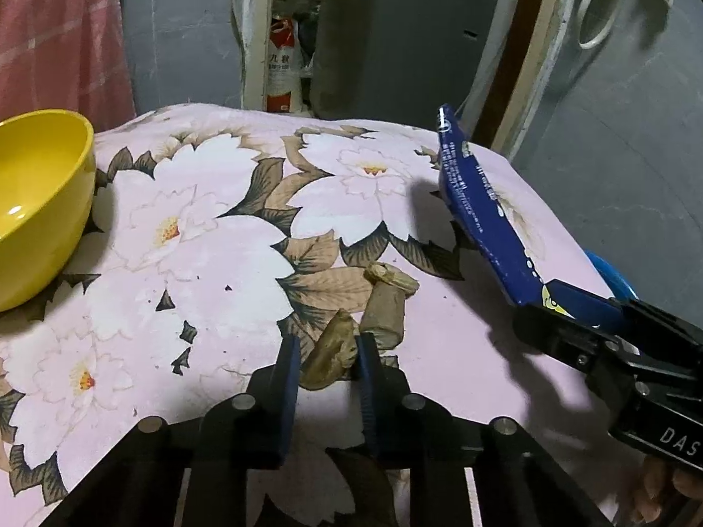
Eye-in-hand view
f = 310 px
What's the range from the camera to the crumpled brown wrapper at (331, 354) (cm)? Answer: Roughly 11.9 cm.
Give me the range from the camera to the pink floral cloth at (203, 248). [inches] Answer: Approximately 5.7 in.
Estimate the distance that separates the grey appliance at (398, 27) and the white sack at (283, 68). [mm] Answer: It's about 654 mm.
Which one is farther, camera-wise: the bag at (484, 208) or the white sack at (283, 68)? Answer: It's the white sack.
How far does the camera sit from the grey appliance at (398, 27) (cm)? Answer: About 73.3 cm from the camera.
